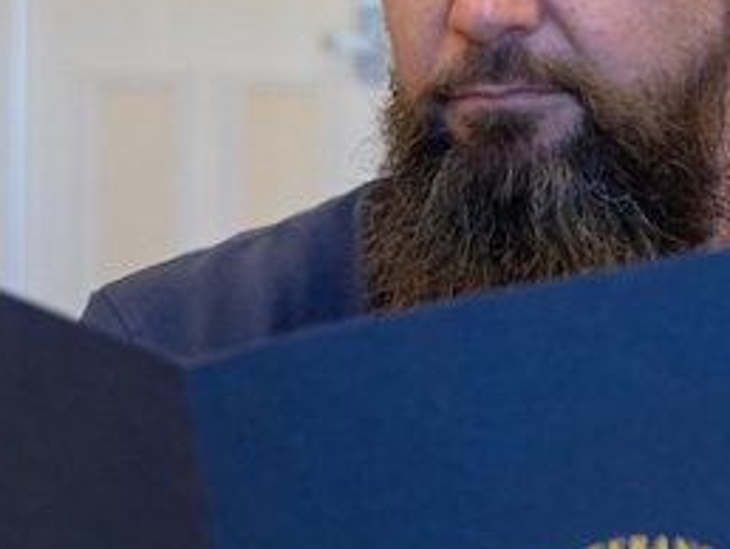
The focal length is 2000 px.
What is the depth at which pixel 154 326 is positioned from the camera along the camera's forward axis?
4.10 ft

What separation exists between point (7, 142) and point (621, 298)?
4.26 m

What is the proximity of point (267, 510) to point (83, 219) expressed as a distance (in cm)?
426

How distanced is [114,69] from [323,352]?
4238mm

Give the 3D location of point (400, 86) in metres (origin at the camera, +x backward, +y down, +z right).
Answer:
(-1.10, -0.10, 0.02)

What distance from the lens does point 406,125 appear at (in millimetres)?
1124

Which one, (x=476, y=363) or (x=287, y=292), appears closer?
(x=476, y=363)

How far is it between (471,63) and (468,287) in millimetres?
144

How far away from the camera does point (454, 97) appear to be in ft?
3.46

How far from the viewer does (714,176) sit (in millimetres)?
1169

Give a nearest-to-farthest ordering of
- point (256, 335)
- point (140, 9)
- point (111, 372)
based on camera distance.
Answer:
point (111, 372)
point (256, 335)
point (140, 9)

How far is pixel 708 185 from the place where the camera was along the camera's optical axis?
45.5 inches

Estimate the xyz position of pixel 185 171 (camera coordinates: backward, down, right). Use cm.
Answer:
(-480, -25, -43)

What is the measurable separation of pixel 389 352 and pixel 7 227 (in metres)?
4.28

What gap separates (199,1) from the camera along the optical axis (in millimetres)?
4730

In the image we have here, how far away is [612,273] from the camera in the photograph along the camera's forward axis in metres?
0.63

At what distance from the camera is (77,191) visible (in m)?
4.80

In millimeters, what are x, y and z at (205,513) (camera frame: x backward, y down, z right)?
(-597, 70, -47)

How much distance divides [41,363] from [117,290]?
639 millimetres

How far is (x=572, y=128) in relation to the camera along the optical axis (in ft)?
3.47

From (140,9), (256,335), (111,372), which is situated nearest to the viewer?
(111,372)

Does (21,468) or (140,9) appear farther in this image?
(140,9)

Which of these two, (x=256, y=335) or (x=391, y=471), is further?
(x=256, y=335)
